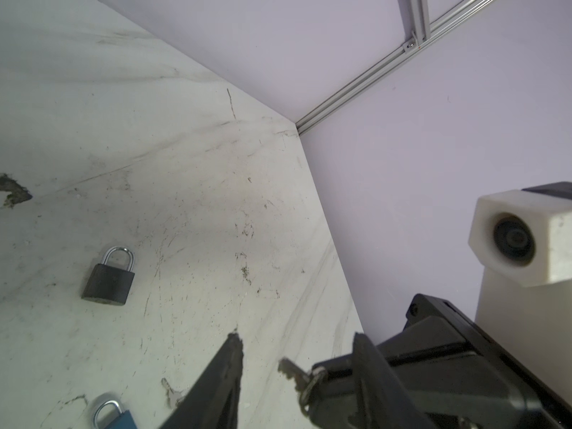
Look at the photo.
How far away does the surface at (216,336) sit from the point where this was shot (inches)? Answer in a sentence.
The surface at (216,336) is at a depth of 11.8 inches.
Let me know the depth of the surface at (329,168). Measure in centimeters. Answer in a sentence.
Along the camera's viewing axis, the surface at (329,168) is 73.7 centimeters out.
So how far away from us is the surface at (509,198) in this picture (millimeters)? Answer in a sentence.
Seen from the camera, the surface at (509,198) lies at a depth of 98 millimeters.
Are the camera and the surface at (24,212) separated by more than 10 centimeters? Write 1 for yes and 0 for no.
1
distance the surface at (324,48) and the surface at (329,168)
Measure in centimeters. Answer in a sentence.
The segment joining the surface at (324,48) and the surface at (329,168) has a length of 29.8 centimeters.
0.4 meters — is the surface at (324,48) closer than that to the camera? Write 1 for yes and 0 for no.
0
